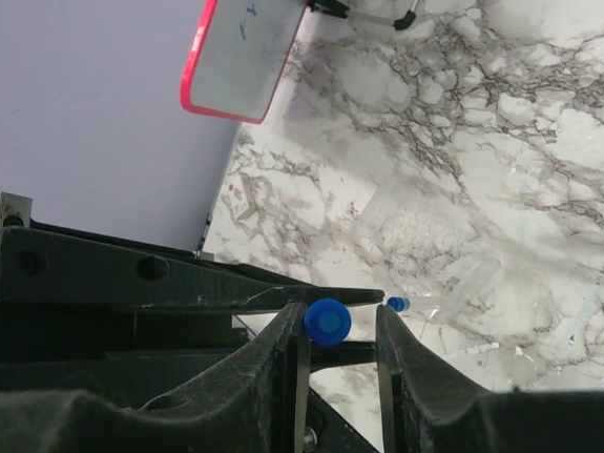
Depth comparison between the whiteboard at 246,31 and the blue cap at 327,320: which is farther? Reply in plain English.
The whiteboard lies farther out.
